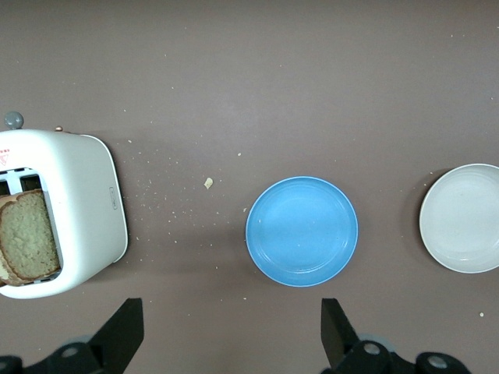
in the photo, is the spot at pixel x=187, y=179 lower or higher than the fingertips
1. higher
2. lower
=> 1
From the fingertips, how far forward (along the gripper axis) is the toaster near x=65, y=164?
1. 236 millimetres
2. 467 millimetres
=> 1
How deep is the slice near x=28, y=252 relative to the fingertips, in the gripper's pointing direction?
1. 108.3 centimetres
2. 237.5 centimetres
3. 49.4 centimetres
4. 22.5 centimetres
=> 4
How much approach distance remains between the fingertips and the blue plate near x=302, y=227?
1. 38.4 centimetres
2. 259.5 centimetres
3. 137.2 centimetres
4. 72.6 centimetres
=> 1
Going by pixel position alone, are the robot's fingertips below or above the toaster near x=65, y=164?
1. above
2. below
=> 2
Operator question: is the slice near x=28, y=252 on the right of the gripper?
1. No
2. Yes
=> 1
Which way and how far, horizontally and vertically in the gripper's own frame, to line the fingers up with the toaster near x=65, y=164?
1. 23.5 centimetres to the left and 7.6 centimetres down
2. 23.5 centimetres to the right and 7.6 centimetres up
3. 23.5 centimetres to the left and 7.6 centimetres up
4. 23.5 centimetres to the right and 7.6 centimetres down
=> 3
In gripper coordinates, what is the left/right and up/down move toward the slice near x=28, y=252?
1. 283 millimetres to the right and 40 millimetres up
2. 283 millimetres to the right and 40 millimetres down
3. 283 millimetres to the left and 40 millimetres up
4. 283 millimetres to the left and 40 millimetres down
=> 4
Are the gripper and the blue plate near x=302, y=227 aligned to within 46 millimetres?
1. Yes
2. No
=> 2
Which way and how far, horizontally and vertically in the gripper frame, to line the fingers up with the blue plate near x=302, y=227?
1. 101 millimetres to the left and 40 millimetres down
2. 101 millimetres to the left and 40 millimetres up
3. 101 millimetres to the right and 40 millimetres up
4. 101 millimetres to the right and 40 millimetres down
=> 4
